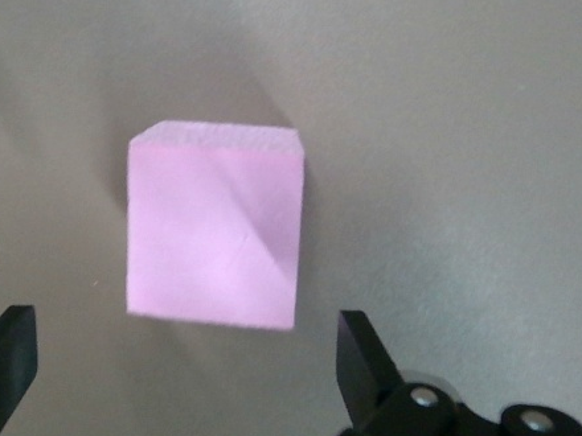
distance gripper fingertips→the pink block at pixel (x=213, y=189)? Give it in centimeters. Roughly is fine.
Approx. 5 cm
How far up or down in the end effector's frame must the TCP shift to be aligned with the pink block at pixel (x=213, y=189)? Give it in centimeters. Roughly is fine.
Up by 5 cm
